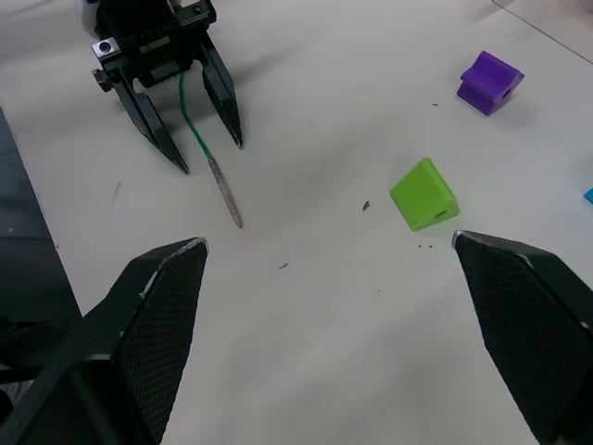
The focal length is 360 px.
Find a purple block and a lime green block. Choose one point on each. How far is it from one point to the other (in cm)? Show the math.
Purple block: pixel (491, 79), depth ≈ 24.6 cm
Lime green block: pixel (422, 197), depth ≈ 20.4 cm
Offset in the image plane ≈ 10.4 cm
Depth offset = 24.6 − 20.4 = 4.2 cm
Total distance = √(offset in the image plane² + depth offset²) = √(10.4² + 4.2²) = 11.2 cm
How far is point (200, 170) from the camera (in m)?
0.232
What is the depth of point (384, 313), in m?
0.183
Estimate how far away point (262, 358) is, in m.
0.172
